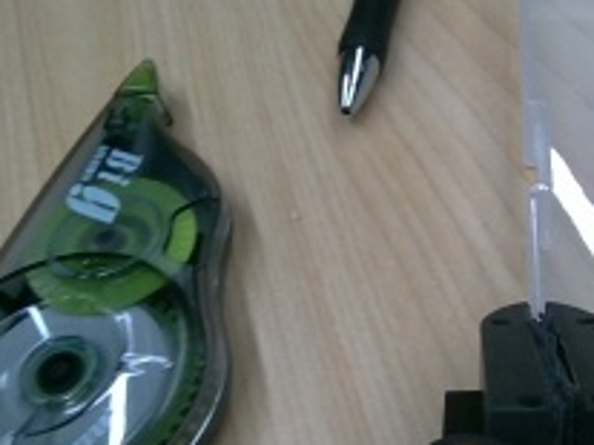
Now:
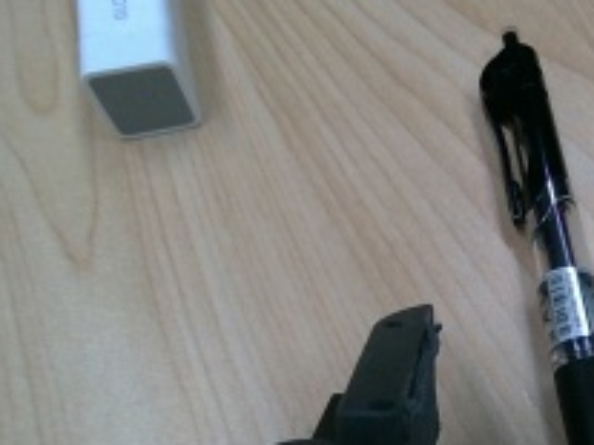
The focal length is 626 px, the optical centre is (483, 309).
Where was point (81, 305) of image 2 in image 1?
out of view
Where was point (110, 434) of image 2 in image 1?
[61, 5]
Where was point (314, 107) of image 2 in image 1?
out of view
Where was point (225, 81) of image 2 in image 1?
out of view
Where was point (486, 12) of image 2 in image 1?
out of view
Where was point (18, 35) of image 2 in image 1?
out of view
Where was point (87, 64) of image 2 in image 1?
out of view
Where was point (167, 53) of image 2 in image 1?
out of view
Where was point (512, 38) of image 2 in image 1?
out of view
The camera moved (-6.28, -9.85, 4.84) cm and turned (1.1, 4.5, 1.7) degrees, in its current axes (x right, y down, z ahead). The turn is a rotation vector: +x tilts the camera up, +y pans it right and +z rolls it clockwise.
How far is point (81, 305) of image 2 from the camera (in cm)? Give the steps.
In image 1: out of view, so can't triangulate
Depth by eye ≈ 12.4 cm
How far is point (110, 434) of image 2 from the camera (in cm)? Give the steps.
In image 1: (61, 5)
Lens distortion: small
With the camera's turn undone = (61, 5) rotated by (-1.1, -4.5, -1.7) degrees = (-20, 16)
Disparity in y = 16 - 434 = -418 px
Pixels from centre = 16 - 309 = -293 px
Depth = (focal length * move down - pixels from centre * move ahead) / disparity = (626 * (-9.85) - (-293) * 4.84) / (-418) = (-6166.1 - (-1418.12)) / (-418) = -4747.98 / (-418) = 11.4 cm
